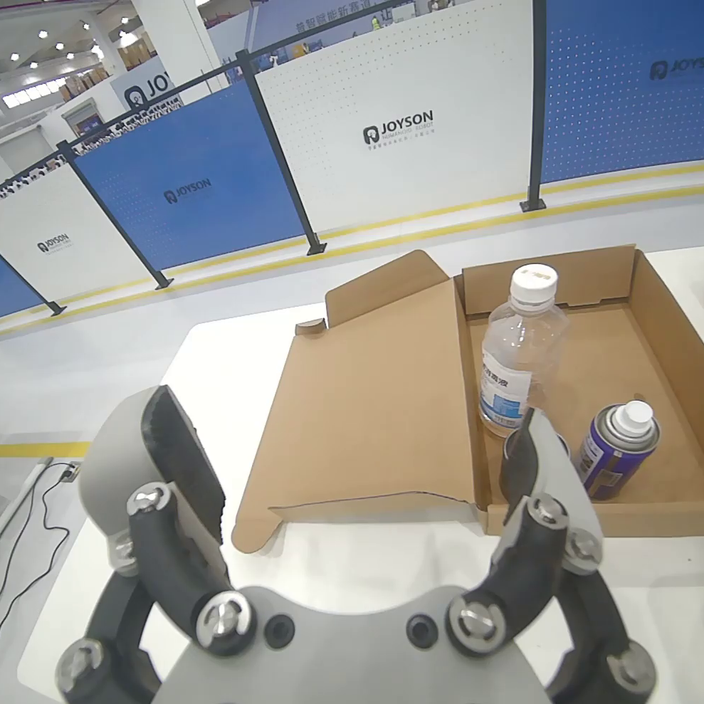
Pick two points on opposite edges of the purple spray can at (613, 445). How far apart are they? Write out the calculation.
True span ≈ 4.5 cm
Edges: (589, 426), (639, 467)
Span in the image = √((639 − 589)² + (467 − 426)²) = 65 px
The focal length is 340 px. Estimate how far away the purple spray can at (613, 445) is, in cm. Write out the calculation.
Depth = focal length × true span ÷ span in the image = 340 × 4.5 ÷ 65 = 23.5 cm
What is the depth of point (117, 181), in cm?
230.6
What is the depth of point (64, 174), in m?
2.292
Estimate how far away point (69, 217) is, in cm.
257.6
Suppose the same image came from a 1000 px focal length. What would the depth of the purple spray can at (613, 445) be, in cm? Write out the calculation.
Depth = focal length × true span ÷ span in the image = 1000 × 4.5 ÷ 65 = 69.2 cm
